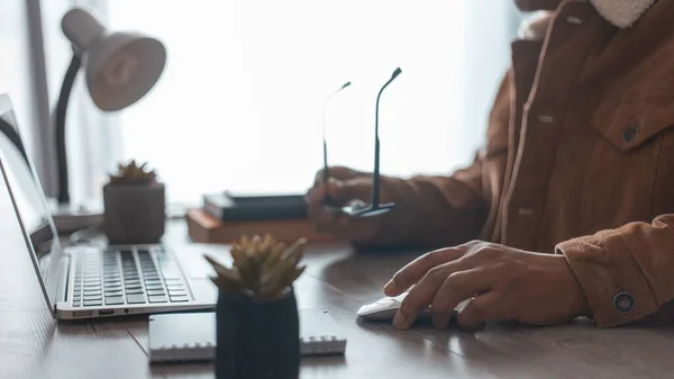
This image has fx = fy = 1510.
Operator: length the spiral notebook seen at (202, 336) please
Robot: About 0.19 metres.
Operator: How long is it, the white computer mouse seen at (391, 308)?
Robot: About 0.12 metres.
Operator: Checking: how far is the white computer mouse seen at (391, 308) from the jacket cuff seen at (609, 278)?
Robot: About 0.23 metres.
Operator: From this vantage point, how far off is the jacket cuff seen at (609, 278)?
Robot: About 1.60 metres.
